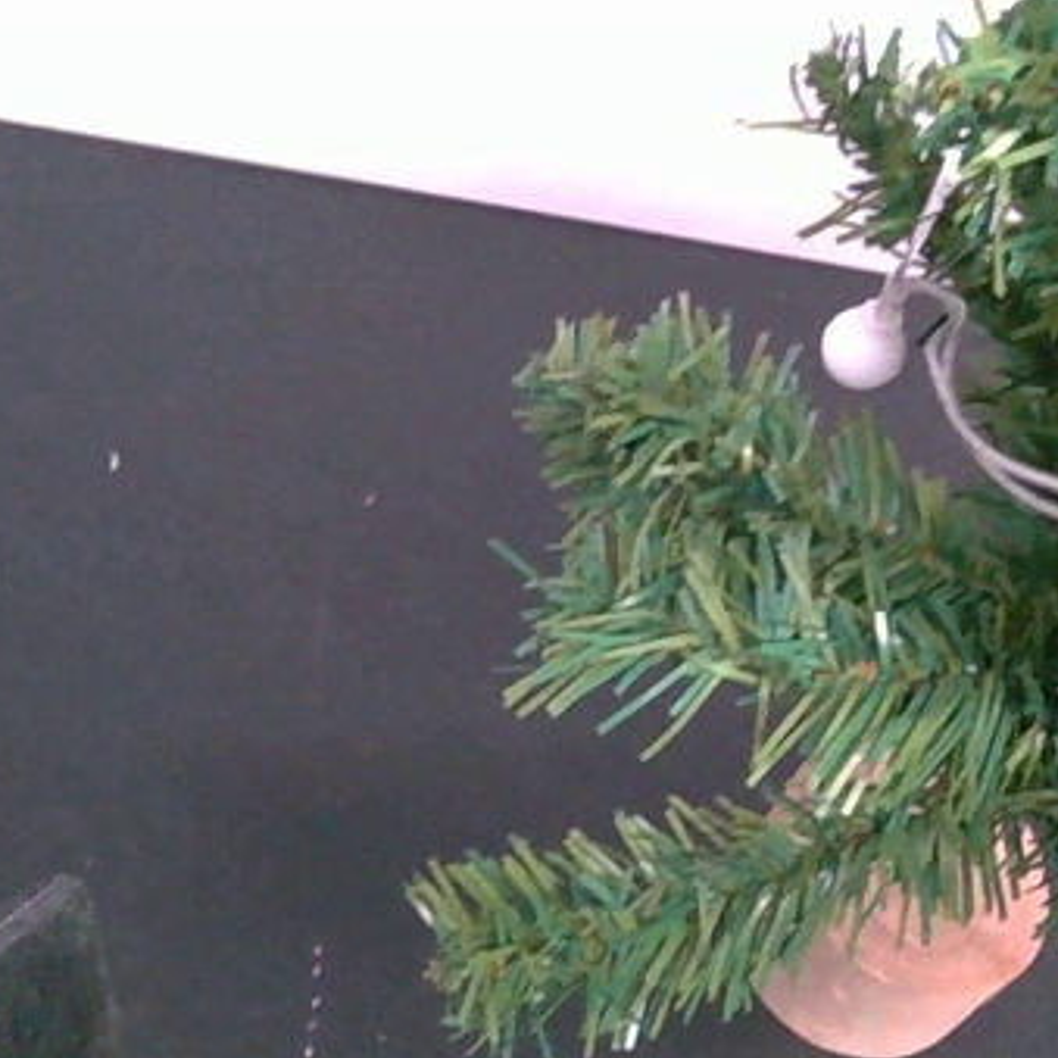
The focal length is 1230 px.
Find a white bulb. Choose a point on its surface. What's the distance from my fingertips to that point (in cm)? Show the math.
Where the fingertips would meet: at (673, 968), depth: about 9.6 cm
White bulb: at (866, 335), depth: about 22.2 cm
Forward = object depth - fingertip depth = 22.2 - 9.6 = 12.6 cm
Right of the fingertips: about 3.6 cm
Down from the fingertips: about -7.1 cm
Distance = sqrt(forward^2 + right^2 + down^2) = sqrt(12.6^2 + 3.6^2 + (-7.1)^2) = 14.9 cm
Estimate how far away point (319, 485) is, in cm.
43.9
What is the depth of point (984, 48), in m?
0.152
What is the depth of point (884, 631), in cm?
22.5
